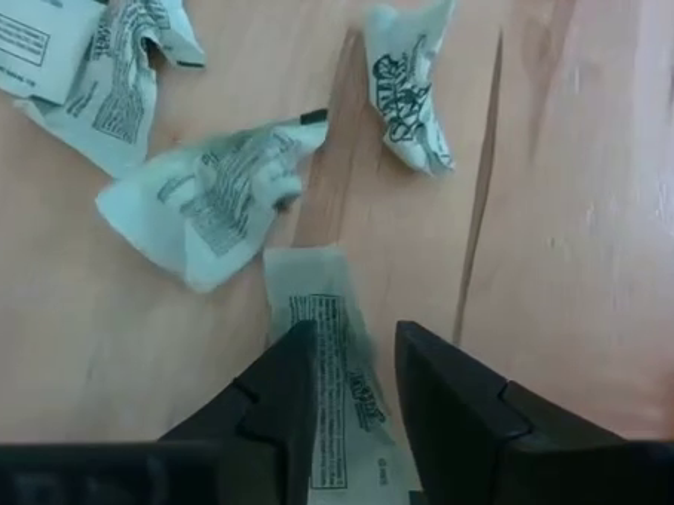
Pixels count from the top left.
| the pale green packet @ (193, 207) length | 5cm |
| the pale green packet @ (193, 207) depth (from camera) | 11cm |
